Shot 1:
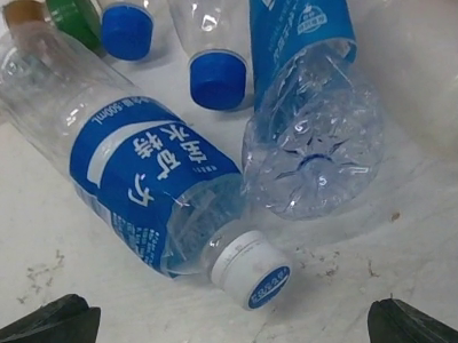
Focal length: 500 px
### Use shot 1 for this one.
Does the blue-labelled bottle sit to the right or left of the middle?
left

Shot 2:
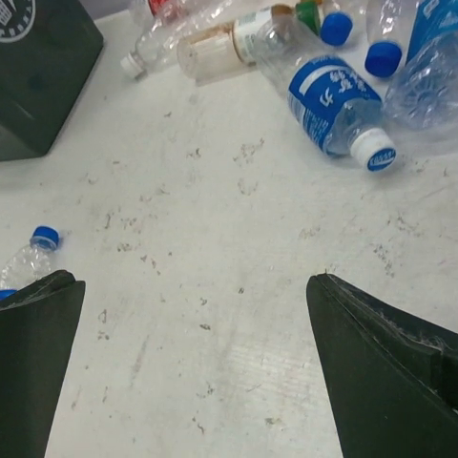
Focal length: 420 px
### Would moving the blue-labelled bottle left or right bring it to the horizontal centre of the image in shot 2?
left

